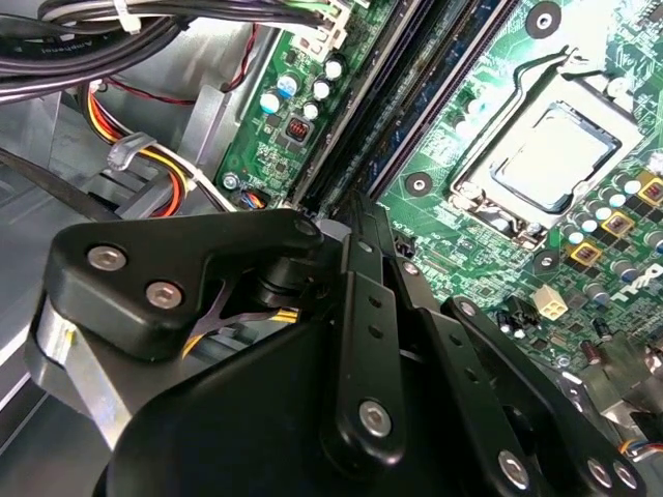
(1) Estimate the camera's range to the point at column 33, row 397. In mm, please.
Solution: 156 millimeters
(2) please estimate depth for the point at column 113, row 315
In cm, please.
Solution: 7.0 centimeters
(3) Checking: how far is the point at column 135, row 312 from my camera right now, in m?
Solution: 0.069 meters
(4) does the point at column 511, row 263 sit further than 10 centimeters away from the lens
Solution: Yes
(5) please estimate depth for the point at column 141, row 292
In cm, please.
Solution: 7.3 centimeters
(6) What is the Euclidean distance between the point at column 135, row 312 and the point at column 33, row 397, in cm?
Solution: 12.8 centimeters
